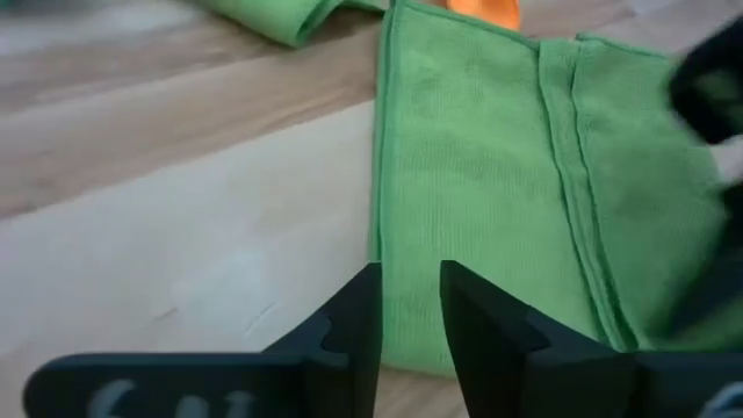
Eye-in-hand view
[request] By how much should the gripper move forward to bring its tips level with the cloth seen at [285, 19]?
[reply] The cloth seen at [285, 19] lies ahead of the gripper tips, along the gripper axis, by 9.8cm.
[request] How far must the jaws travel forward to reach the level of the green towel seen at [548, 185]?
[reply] The gripper's remaining advance to be level with the green towel seen at [548, 185] is 9.1cm.
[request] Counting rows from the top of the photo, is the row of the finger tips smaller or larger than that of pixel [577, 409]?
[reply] The row number is smaller for the finger tips.
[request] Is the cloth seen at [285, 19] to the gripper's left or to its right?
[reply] For alignment with the cloth seen at [285, 19], the direction of travel is left.
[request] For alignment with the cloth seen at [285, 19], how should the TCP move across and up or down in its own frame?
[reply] The in-plane displacement from the gripper axis to the cloth seen at [285, 19] amounts to 5.2cm to the left and 8.1cm up.
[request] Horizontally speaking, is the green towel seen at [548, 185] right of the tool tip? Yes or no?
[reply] Yes
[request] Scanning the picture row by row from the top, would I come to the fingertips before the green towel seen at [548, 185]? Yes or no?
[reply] No.
